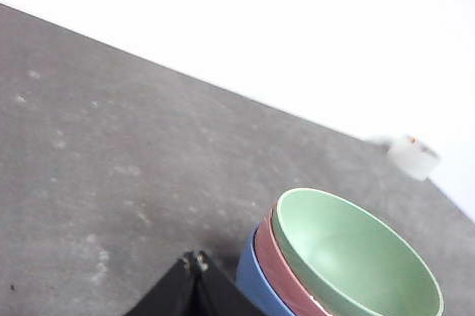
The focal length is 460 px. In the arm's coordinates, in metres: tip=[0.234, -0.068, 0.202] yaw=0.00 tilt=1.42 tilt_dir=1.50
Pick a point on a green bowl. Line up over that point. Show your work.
Green bowl: pixel (356, 258)
Spot straight below the gripper: below the image
Offset right in the image ≈ 0.228 m
Offset up in the image ≈ 0.240 m
Image right, in the arm's axes = (cos(yaw), sin(yaw)) = (cos(0.00), sin(0.00)) = (1.000, 0.000)
Image up, in the arm's axes = (-sin(yaw), cos(yaw)) = (0.000, 1.000)
Move = offset right × image right + offset up × image up = 0.228 × (1.000, 0.000) + 0.240 × (0.000, 1.000) = (0.228, 0.240) m
Goal = tip + move = (0.234, -0.068) + (0.228, 0.240) = (0.462, 0.172) m
Distance to move = √(0.228² + 0.240²) = 0.331 m
Lined up before moving (within 0.02 m)? 0.331 ≥ 0.02, so no
